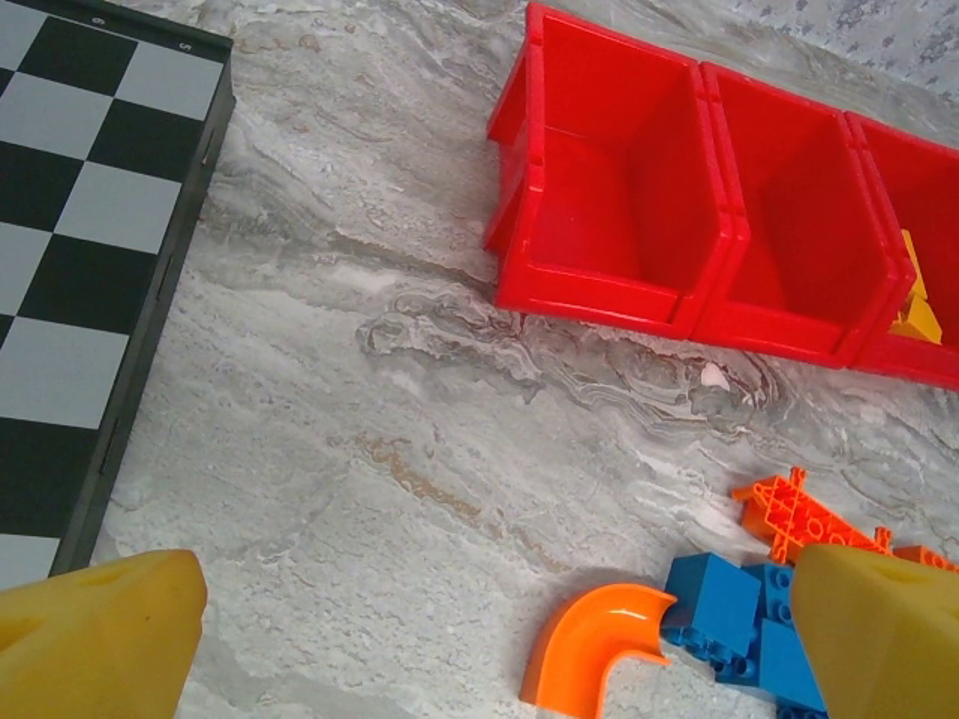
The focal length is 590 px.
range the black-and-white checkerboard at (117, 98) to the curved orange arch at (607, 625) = 34.3 centimeters
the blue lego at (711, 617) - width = 3.8 centimeters
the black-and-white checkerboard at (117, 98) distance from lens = 27.6 centimeters
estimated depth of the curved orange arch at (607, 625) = 28.1 centimeters
